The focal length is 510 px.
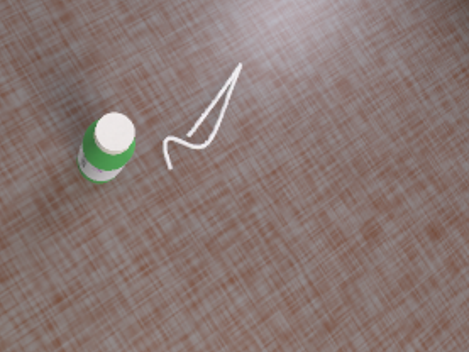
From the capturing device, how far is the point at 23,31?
0.479m

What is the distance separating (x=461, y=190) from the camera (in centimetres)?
63.0

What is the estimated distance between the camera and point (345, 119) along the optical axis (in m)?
0.593

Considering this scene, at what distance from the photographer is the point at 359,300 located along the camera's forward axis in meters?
0.561

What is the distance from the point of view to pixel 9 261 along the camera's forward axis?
0.440 metres

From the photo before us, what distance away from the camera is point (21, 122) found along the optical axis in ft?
1.524

